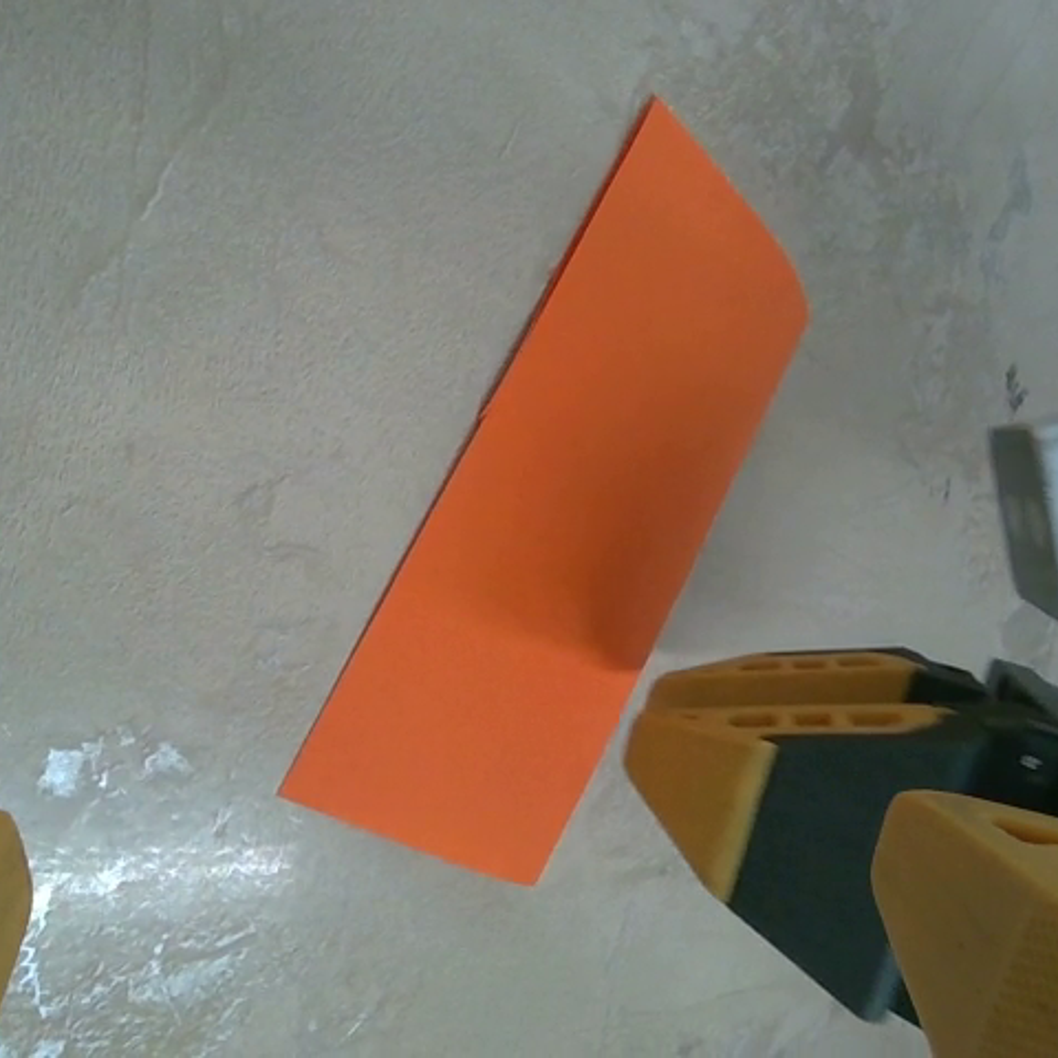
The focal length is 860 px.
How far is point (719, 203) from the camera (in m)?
0.25
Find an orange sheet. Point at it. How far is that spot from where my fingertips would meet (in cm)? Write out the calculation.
Where the fingertips would meet: at (441, 837), depth ~ 9.4 cm
Orange sheet: at (474, 706), depth ~ 22.4 cm
Ahead = object depth - fingertip depth = 22.4 - 9.4 = 13.0 cm
Right of the fingertips ~ 1.0 cm
Down from the fingertips ~ 1.3 cm
Total distance = sqrt(ahead**2 + right**2 + down**2) = sqrt(13.0**2 + 1.0**2 + 1.3**2) = 13.1 cm
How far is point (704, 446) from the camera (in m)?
0.26
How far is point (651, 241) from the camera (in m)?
0.23
